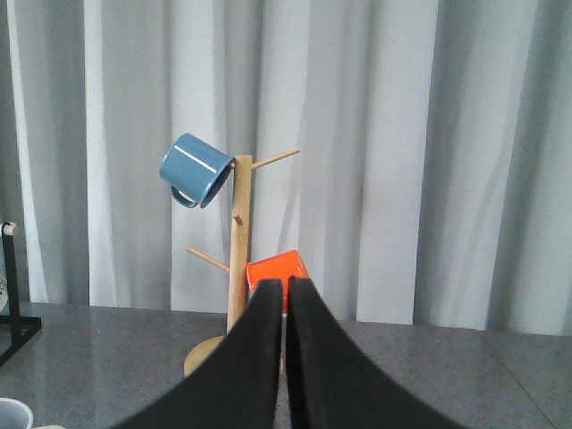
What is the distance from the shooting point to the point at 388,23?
632mm

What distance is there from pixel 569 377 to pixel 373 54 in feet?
1.763

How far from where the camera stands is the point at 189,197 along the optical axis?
54.2 cm

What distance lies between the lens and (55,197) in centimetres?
72.9

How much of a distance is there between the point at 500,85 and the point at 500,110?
0.117 ft

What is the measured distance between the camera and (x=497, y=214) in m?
0.689

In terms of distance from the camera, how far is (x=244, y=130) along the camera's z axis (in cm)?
69.6

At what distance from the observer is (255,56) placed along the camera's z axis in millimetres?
672

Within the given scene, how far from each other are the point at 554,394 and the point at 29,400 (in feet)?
2.144

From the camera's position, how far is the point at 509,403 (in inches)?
22.04

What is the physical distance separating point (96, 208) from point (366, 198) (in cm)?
42.9

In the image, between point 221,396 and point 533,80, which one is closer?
point 221,396

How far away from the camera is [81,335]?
655 mm

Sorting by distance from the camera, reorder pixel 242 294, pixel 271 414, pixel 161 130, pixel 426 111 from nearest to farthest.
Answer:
pixel 271 414, pixel 242 294, pixel 426 111, pixel 161 130

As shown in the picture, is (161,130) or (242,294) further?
(161,130)

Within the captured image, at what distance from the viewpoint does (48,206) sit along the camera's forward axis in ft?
2.380

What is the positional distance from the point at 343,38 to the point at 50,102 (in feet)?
1.532

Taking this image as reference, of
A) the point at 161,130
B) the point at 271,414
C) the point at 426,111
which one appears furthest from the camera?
the point at 161,130

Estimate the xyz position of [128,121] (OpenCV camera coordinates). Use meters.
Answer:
(-0.243, -0.129, 0.695)

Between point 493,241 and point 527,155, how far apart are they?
14.3cm

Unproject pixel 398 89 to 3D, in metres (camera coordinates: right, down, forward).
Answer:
(0.169, -0.168, 0.651)

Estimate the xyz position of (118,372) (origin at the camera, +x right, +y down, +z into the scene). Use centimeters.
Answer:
(-21.4, 21.8, 57.5)

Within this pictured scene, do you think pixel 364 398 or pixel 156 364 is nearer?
pixel 364 398
